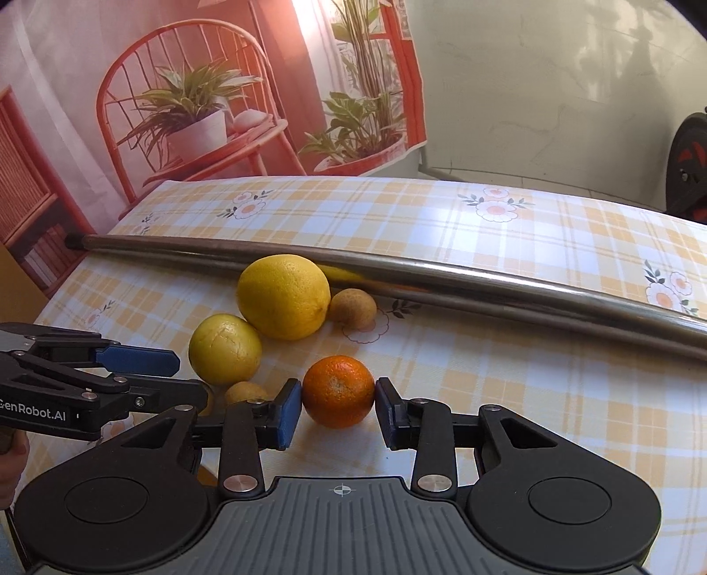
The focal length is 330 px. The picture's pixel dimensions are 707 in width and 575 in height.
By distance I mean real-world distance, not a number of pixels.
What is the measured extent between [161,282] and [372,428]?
0.869 ft

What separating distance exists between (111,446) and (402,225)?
0.263 m

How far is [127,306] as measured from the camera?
302 millimetres

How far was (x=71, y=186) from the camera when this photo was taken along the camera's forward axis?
0.484 m

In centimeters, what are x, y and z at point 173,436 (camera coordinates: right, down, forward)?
(-4.2, 3.2, 7.1)

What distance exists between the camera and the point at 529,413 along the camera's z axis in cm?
15.0

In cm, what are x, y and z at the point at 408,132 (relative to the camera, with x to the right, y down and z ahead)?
(22.3, -57.2, 94.8)

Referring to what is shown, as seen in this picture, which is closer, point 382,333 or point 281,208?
point 382,333

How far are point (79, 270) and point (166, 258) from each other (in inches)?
9.94

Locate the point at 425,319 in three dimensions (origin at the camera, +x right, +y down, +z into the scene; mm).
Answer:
(55, 7, 207)

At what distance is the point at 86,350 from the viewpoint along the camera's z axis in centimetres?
16.8

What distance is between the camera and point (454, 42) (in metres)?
0.787

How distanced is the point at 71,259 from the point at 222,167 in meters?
0.416

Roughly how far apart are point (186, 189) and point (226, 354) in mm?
416

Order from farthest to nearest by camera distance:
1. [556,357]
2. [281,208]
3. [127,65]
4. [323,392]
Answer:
1. [127,65]
2. [281,208]
3. [556,357]
4. [323,392]

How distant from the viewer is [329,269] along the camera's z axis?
22.6cm

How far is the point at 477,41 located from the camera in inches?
29.53

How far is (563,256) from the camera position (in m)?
0.211

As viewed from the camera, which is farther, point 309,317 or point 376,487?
point 309,317

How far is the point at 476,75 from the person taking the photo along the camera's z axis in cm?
85.2

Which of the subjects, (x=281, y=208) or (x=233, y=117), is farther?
(x=233, y=117)

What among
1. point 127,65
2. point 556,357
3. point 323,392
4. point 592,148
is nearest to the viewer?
point 323,392

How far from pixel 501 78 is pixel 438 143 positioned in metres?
0.372
